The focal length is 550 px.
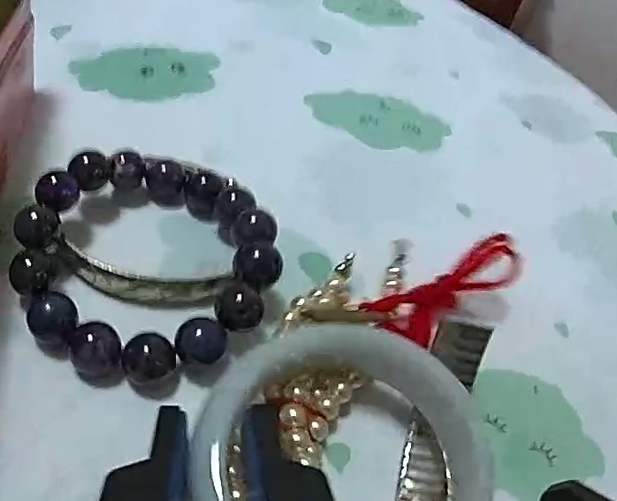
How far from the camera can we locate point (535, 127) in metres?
0.28

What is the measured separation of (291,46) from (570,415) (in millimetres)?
212

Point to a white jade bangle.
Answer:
(453, 407)

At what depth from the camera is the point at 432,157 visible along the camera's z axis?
0.777ft

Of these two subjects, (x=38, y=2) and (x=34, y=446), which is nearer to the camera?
(x=34, y=446)

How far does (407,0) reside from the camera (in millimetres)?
350

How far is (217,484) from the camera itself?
4.21 inches

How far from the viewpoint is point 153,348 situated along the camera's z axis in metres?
0.13

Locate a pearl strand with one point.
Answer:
[316,407]

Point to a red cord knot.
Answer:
[448,284]

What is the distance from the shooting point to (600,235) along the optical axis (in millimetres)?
235

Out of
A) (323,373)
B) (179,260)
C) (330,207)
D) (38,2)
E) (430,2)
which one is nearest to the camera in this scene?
(323,373)

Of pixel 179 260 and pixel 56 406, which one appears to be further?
pixel 179 260

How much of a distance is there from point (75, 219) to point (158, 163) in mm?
34

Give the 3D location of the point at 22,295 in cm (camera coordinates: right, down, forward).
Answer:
(-8.0, 1.2, 13.7)

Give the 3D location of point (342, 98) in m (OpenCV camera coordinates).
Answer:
(0.017, -0.071, 0.247)

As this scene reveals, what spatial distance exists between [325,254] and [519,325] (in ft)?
0.25

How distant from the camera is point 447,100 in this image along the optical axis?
0.898ft

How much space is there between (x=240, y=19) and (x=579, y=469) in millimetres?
259

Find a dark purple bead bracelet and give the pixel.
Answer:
(148, 266)

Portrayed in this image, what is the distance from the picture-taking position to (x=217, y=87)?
22.7cm
